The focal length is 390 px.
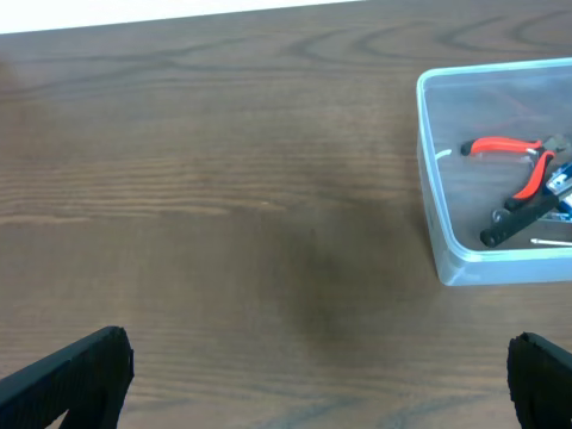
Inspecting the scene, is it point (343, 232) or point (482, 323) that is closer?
point (482, 323)

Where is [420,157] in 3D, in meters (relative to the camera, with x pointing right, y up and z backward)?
(0.139, 0.059, -0.390)

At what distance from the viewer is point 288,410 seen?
0.316 metres

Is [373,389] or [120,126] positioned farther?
[120,126]

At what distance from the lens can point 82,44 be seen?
1.993ft

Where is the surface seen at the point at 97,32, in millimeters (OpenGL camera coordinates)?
(-288, 279, -617)

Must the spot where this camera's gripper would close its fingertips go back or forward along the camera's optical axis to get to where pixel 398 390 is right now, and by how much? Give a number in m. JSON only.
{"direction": "forward", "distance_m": 0.213}

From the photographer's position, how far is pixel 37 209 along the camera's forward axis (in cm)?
46.5

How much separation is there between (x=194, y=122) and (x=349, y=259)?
0.264 m

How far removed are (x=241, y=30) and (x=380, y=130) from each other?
0.273 meters

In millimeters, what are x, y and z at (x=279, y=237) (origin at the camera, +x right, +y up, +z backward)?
(-6, -23, -393)

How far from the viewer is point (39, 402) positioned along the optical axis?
0.071 metres

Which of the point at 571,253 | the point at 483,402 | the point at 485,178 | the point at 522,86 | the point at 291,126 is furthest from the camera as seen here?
the point at 291,126

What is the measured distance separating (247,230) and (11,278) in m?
0.250

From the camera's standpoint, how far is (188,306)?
1.230ft

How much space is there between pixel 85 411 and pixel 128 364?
0.014 metres

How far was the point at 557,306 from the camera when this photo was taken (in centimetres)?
31.4

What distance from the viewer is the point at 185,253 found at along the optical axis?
1.325 feet

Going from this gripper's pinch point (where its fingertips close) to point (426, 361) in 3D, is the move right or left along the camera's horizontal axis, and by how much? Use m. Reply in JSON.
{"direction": "right", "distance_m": 0.110}

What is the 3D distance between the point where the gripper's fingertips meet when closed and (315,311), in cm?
26.3

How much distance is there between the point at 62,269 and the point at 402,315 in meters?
0.344

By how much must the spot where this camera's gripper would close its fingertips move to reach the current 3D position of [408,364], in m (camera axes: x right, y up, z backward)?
(0.095, -0.092, -0.221)

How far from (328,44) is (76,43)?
38.5 cm

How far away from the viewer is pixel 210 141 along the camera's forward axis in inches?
18.56

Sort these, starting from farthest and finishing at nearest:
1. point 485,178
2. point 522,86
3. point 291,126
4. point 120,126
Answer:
point 120,126
point 291,126
point 485,178
point 522,86

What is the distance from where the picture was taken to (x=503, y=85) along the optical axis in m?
0.344
